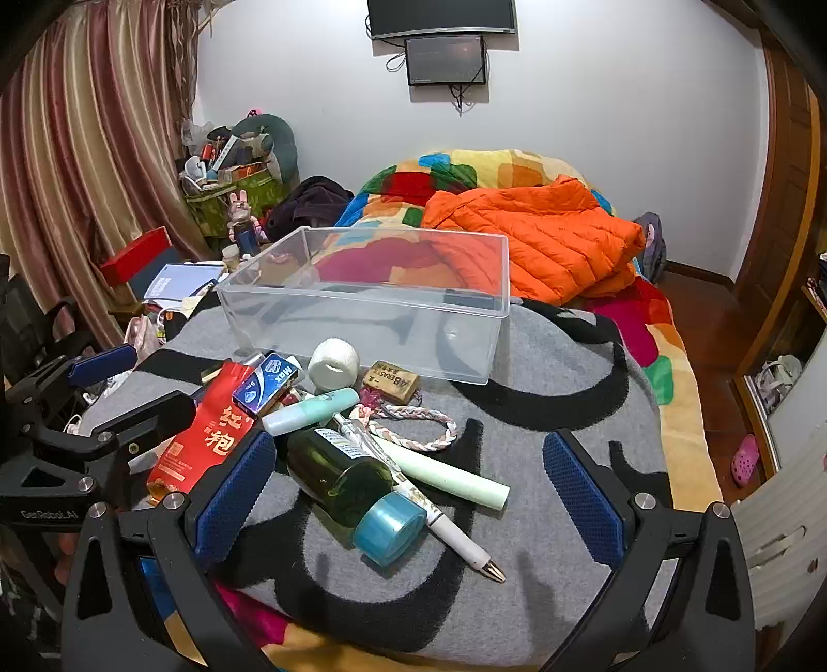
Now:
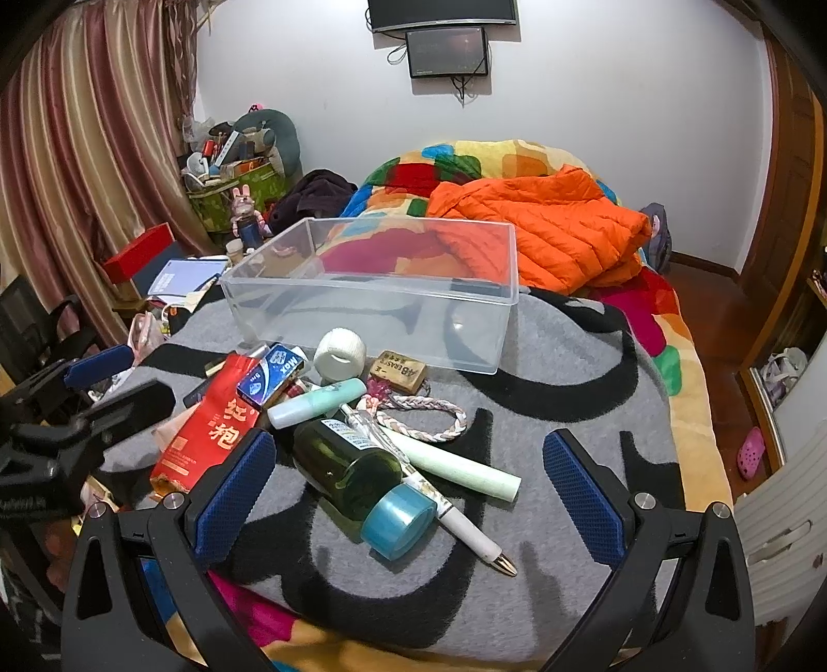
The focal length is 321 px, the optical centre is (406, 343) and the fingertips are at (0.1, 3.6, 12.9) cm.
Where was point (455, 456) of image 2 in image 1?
[446, 466]
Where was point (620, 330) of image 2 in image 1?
[611, 341]
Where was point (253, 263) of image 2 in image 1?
[249, 270]
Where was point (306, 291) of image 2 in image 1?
[301, 301]
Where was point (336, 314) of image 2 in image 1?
[330, 324]
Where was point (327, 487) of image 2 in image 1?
[320, 494]
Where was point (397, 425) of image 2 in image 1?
[389, 434]
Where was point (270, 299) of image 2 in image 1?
[265, 307]
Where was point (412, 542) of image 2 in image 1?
[403, 549]
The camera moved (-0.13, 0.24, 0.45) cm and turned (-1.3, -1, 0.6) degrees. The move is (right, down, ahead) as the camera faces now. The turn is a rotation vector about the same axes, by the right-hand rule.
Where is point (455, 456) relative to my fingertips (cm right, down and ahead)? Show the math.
Match in image 1: (446, 466)
Lens distortion: small
Corrected for the turn = (446, 466) rotated by (1.3, 1, -0.6) degrees = (453, 458)
Parallax in x = 453 − 455 = -2 px, too small to triangulate
Depth ≈ 17.8 cm
Right of the camera ≈ 2.9 cm
Down from the camera ≈ 6.7 cm
Offset = (right, down, depth) − fingertips = (2.9, 6.7, 17.8) − (0.1, 3.6, 12.9) = (2.8, 3.1, 4.9) cm
If I closed now, would that point be between the fingertips? no
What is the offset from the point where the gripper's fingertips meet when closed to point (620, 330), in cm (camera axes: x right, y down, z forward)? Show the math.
Match in image 1: (611, 341)
Lens distortion: too large to triangulate
Depth ≈ 25.5 cm
Right of the camera ≈ 20.4 cm
Down from the camera ≈ -1.3 cm
Offset = (right, down, depth) − fingertips = (20.4, -1.3, 25.5) − (0.1, 3.6, 12.9) = (20.3, -4.9, 12.6) cm
If I closed now, would that point be between the fingertips? no
